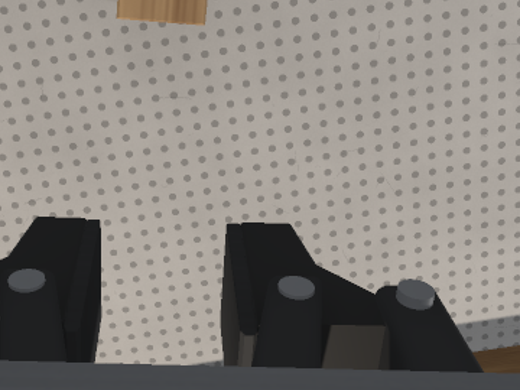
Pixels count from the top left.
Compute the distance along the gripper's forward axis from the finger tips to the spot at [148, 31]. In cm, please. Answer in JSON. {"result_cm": 21.5}
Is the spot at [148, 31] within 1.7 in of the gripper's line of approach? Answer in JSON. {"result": true}
